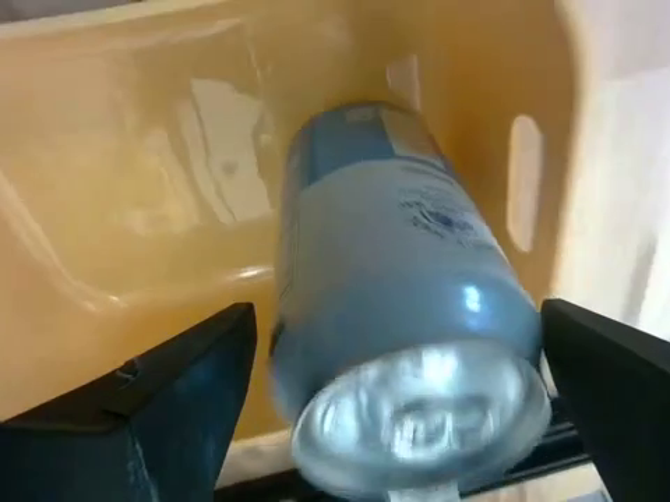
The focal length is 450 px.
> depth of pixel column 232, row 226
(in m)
0.205
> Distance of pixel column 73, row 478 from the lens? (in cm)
5.1
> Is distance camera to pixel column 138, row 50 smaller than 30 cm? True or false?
True.
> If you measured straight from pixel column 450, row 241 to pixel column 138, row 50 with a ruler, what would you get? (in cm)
13.0
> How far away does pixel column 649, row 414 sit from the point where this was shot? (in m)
0.069
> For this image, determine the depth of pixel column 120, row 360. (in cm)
21.1
